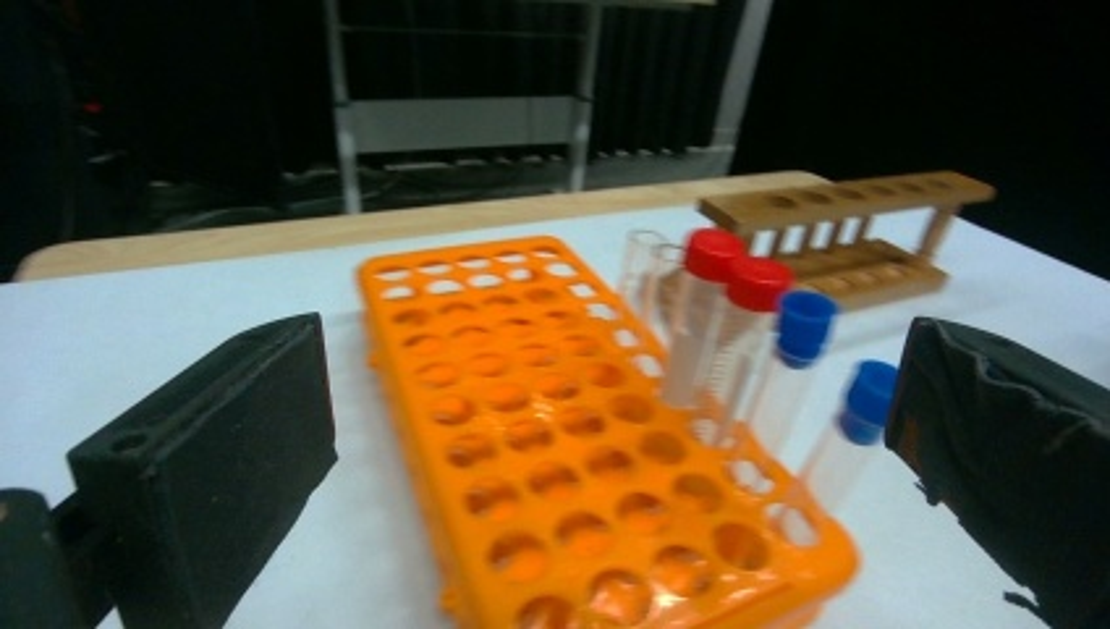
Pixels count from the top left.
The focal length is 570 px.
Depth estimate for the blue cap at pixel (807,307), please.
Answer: 0.170 m.
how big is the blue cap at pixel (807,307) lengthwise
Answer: 0.022 m.
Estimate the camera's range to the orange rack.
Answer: 0.185 m.
